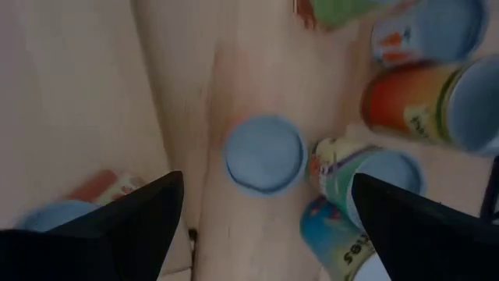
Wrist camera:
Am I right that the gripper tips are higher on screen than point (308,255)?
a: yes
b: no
a
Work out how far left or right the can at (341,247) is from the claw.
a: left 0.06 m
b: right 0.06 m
b
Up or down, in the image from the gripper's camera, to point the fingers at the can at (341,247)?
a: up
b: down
b
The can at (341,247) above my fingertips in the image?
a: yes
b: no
b
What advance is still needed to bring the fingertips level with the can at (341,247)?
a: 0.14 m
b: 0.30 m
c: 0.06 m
c
